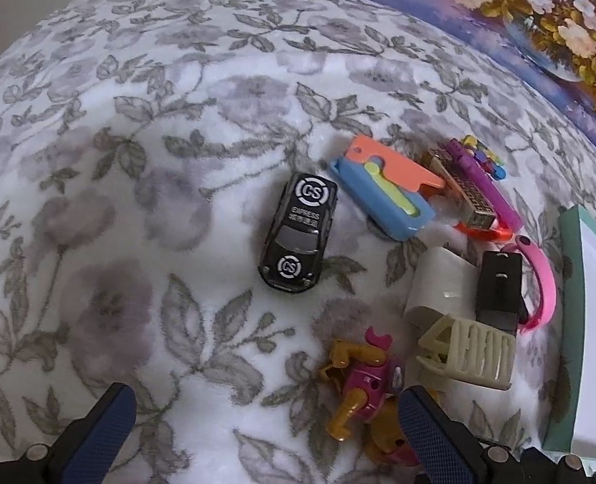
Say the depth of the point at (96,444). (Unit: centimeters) About 6.1 cm.
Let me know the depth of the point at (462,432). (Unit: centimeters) About 7.0 cm from the camera.
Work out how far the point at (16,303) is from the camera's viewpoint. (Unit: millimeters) That's 140 mm.
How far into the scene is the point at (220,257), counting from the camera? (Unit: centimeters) The point at (220,257) sits about 17.3 cm away.
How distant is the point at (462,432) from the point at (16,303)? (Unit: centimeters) About 24.0 cm apart.
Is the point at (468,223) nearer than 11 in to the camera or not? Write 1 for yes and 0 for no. 1
